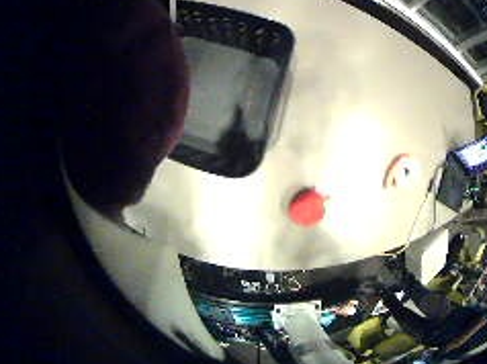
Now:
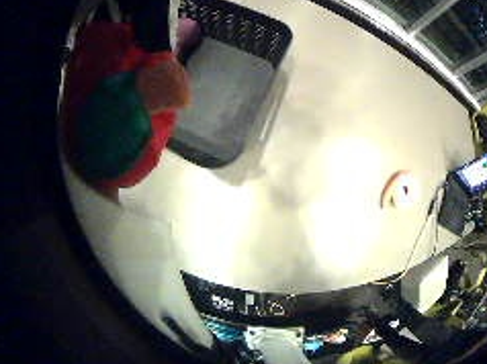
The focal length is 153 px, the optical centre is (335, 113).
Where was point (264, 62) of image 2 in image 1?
[268, 61]
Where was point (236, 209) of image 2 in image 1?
[257, 200]
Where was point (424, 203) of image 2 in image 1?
[424, 182]
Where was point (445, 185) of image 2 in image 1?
[444, 164]
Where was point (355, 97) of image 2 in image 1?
[357, 85]
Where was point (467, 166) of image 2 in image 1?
[467, 147]
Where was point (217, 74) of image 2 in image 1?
[223, 78]
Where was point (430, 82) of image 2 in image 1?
[432, 62]
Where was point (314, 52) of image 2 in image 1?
[314, 42]
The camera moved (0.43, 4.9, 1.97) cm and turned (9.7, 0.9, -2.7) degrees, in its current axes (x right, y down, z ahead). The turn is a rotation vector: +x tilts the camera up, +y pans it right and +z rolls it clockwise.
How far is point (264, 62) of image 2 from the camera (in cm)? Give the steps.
In image 1: (268, 61)
Lens distortion: too large to triangulate
Depth by eye ~ 37.4 cm
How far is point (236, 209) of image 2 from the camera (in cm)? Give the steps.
In image 1: (257, 200)
Lens distortion: too large to triangulate
Depth by eye ~ 24.5 cm
